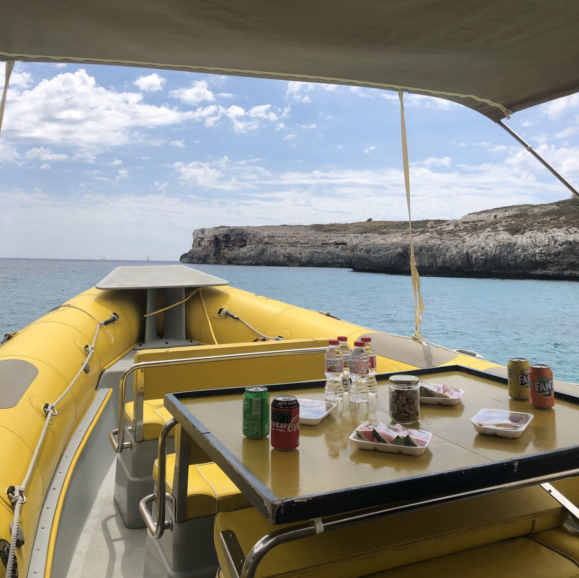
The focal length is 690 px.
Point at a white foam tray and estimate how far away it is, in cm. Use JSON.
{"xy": [390, 446], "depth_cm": 160.4}
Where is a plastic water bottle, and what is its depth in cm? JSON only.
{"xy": [334, 372], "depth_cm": 208.5}
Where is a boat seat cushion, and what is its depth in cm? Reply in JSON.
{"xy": [205, 489], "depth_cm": 202.3}
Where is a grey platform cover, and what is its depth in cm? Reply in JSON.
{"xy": [158, 277], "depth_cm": 471.9}
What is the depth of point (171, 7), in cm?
188.1
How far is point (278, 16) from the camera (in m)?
1.928
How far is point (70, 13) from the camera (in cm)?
189.2
